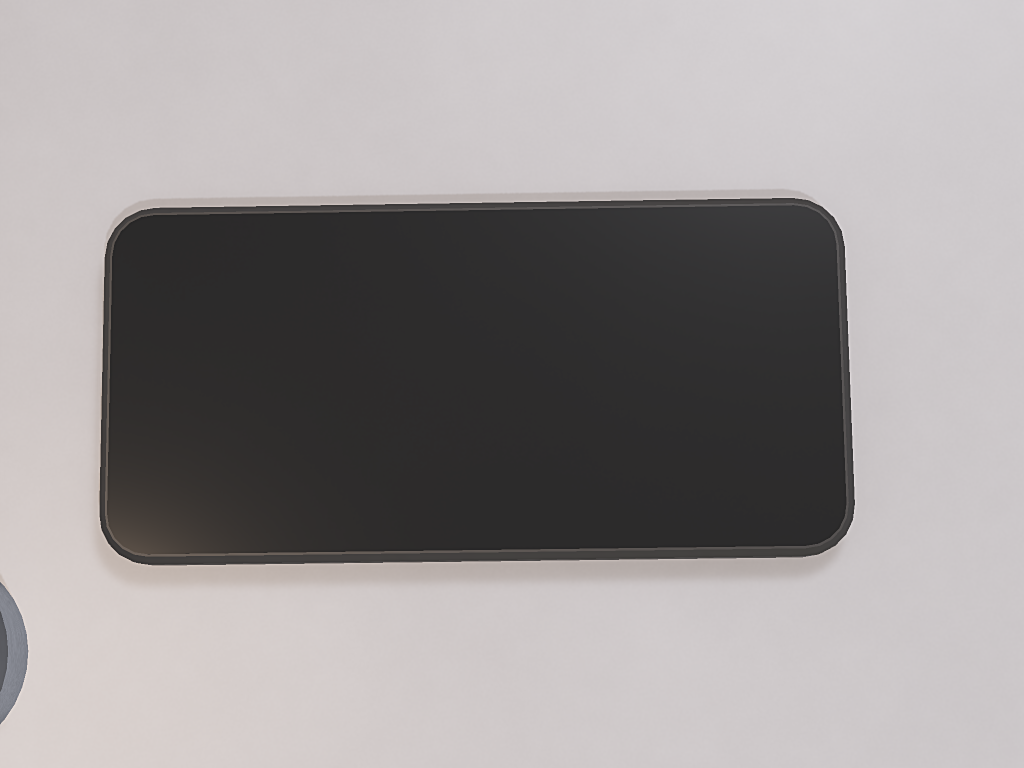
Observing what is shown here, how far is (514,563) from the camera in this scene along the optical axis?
38.6cm

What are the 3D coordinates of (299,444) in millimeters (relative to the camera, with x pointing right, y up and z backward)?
(-44, -12, -382)

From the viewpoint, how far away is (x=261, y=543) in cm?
37.9

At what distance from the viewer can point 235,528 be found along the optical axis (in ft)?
1.246

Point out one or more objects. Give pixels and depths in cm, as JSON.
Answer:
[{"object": "phone", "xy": [476, 382], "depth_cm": 38.3}]

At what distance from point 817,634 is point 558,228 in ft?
0.328

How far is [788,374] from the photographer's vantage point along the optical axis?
1.255ft

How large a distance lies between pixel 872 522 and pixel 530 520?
0.072 meters

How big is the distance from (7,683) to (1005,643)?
0.204 meters

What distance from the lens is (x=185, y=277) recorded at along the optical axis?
388 mm

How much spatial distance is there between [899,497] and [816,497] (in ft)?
0.067

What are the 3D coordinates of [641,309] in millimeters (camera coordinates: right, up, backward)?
(27, 15, -385)

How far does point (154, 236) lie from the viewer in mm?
389

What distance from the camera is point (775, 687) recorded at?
38.1 cm

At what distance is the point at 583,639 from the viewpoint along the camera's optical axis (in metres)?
0.384
